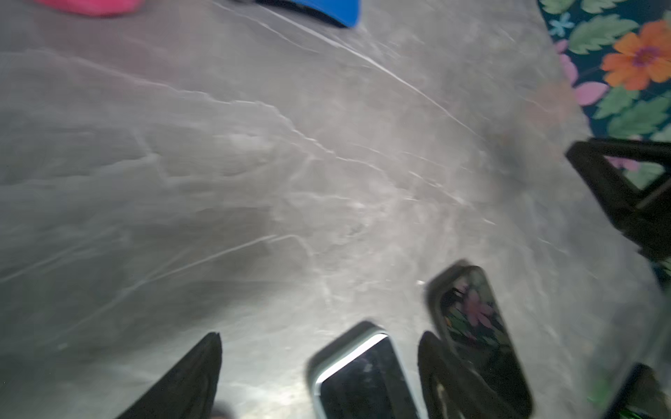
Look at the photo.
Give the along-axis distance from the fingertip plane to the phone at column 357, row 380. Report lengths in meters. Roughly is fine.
Roughly 0.04 m ahead of the tips.
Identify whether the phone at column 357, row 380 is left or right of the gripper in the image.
Confirmed: right.
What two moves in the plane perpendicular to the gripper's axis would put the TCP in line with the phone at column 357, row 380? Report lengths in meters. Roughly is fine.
Go 0.03 m right and 0.10 m down.
